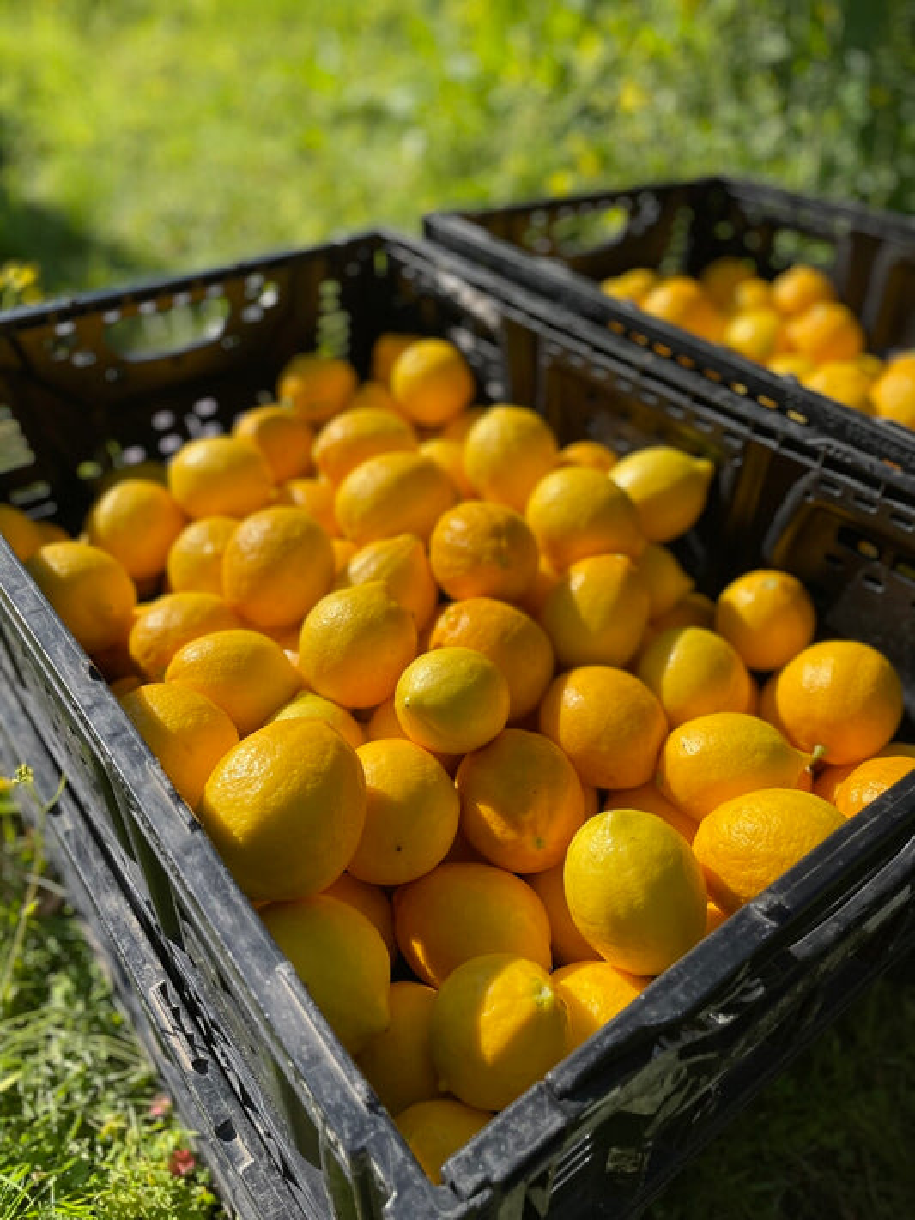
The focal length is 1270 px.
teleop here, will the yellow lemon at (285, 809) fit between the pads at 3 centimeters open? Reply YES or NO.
NO
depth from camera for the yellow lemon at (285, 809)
43.1 centimeters
